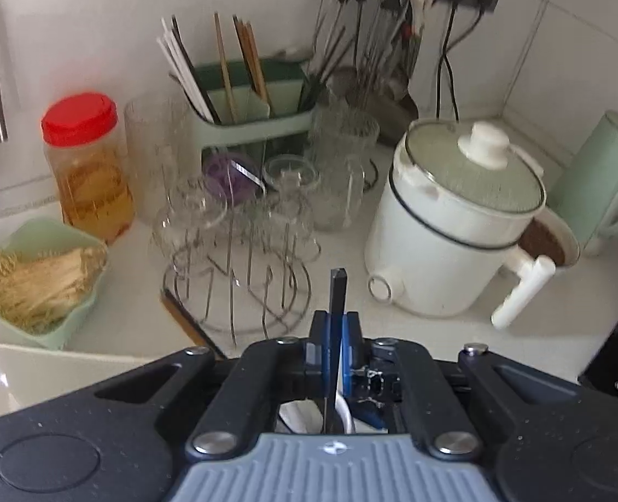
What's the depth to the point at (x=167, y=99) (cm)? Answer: The camera is 45.3 centimeters from the point at (x=167, y=99).
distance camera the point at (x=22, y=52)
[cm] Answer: 34.4 centimeters from the camera.
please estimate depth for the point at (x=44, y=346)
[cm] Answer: 36.7 centimeters, roughly.
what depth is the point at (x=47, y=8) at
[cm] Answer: Approximately 32.7 centimeters.
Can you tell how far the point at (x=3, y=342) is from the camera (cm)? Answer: Estimated at 35.5 centimeters.
